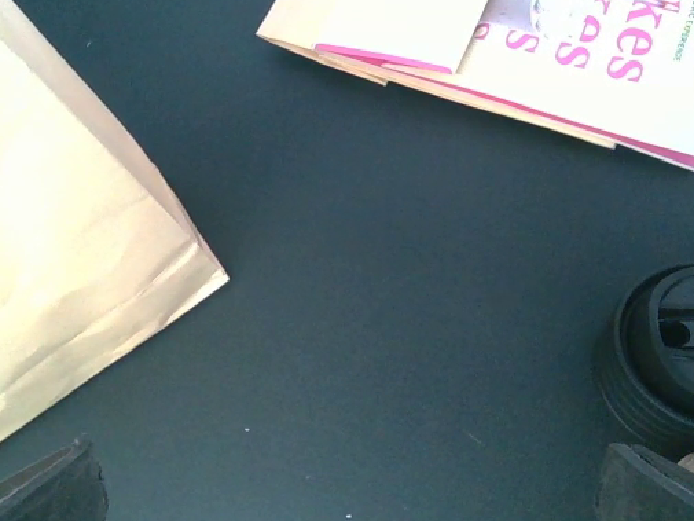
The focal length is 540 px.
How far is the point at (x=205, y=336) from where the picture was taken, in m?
The point at (x=205, y=336) appears at a camera distance of 0.348 metres.
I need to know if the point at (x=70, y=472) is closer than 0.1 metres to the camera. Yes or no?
yes
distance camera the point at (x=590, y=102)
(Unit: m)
Measured from the camera, the point at (x=590, y=102) is 0.355 metres away.
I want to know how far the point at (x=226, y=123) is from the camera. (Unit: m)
The point at (x=226, y=123) has a depth from the camera of 0.409 metres.
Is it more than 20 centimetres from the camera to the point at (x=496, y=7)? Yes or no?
yes
